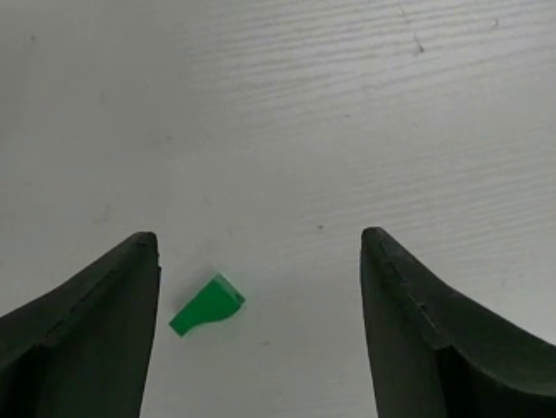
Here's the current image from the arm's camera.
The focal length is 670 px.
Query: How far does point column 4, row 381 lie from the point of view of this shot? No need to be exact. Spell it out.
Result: Seven centimetres
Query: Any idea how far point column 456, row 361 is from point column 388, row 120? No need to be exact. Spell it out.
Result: Twenty-five centimetres
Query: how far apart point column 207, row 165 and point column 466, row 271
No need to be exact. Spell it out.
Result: Fourteen centimetres
